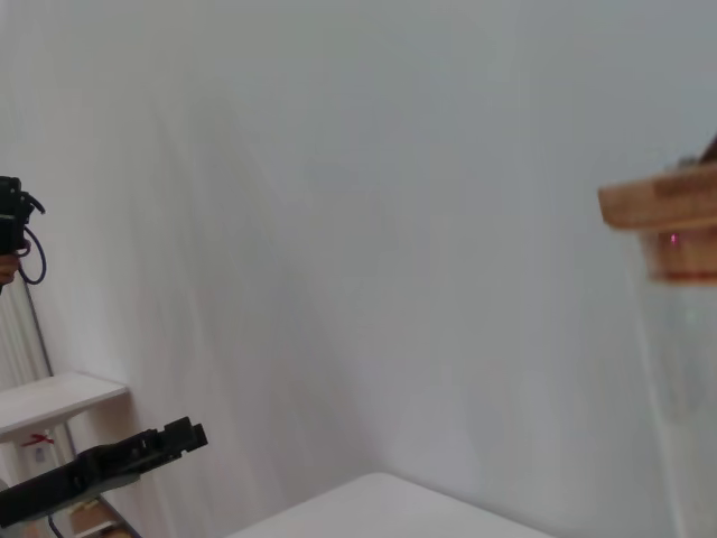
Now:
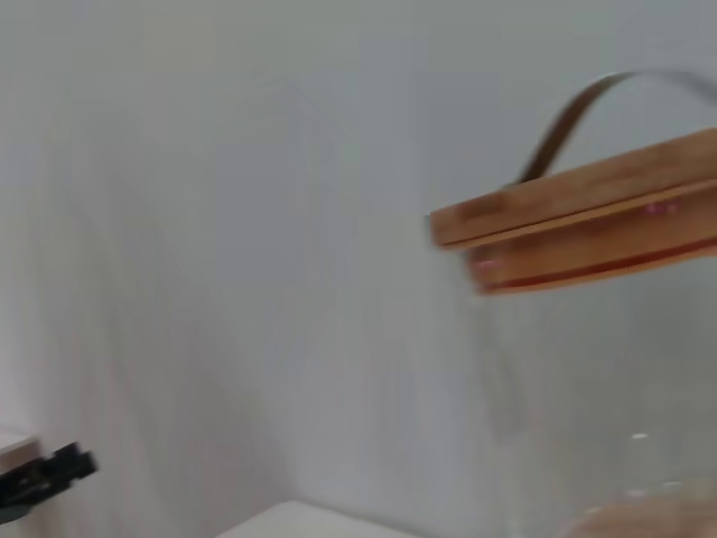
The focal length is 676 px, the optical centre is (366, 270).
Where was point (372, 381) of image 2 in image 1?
[469, 363]
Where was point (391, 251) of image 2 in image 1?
[500, 230]
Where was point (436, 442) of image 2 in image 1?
[536, 431]
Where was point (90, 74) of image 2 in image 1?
[193, 37]
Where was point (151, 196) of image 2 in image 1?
[249, 162]
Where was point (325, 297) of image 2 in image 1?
[424, 274]
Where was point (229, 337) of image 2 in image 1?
[319, 307]
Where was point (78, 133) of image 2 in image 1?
[179, 96]
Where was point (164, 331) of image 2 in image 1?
[254, 296]
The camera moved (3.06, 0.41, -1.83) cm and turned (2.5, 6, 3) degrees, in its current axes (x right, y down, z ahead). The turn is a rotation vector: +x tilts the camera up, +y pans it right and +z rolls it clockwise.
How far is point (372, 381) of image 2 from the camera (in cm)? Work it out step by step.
Match in image 1: (469, 363)
Lens distortion: small
With the camera's turn undone = (469, 363) rotated by (-2.5, -6, -3) degrees = (403, 388)
Parallax in x = 403 - 372 = 31 px
Pixels from centre = 403 - 366 = 37 px
Depth = (focal length * move right - pixels from centre * move ahead) / parallax = (676 * 3.06 - 37 * (-1.83)) / 31 = (2068.56 - (-67.71)) / 31 = 2136.27 / 31 = 68.9 cm
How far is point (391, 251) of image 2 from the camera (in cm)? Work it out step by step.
Match in image 1: (500, 230)
Lens distortion: small
With the camera's turn undone = (500, 230) rotated by (-2.5, -6, -3) degrees = (426, 255)
Parallax in x = 426 - 391 = 35 px
Pixels from centre = 426 - 366 = 60 px
Depth = (focal length * move right - pixels from centre * move ahead) / parallax = (676 * 3.06 - 60 * (-1.83)) / 35 = (2068.56 - (-109.8)) / 35 = 2178.36 / 35 = 62.2 cm
